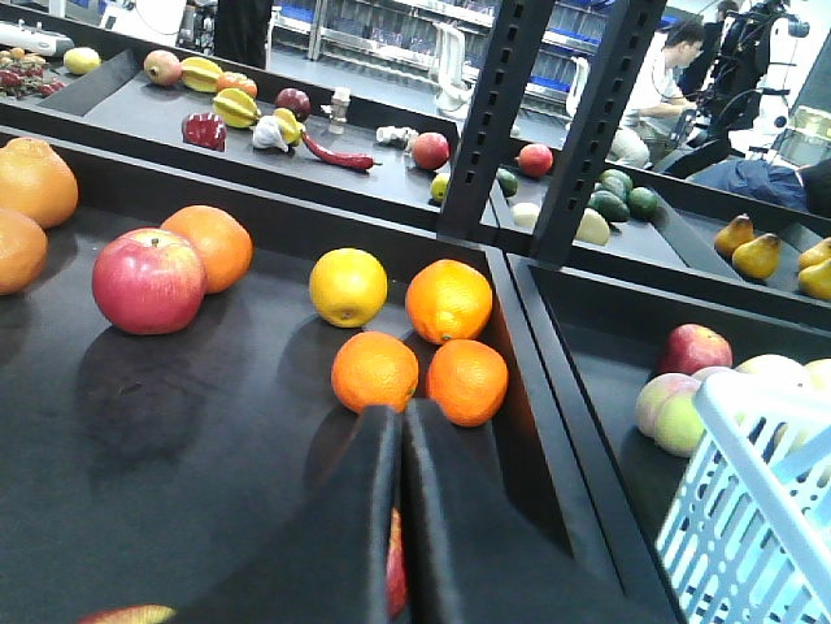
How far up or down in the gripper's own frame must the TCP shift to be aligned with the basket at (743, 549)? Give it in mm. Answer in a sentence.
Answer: The up/down offset of the basket at (743, 549) from the tool axis, in the gripper frame, is 205 millimetres down.
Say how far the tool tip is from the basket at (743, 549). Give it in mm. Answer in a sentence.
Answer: The gap from the gripper tips to the basket at (743, 549) is around 340 millimetres.
